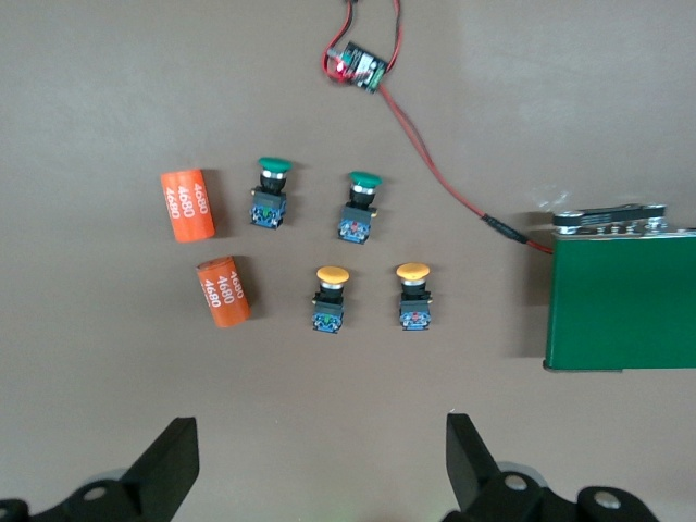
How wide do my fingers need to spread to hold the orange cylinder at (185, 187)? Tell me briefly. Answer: Somewhere near 4.5 cm.
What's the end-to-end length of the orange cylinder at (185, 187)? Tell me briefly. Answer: Around 7.9 cm long.
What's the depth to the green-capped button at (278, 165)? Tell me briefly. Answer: I'd say 47.3 cm.
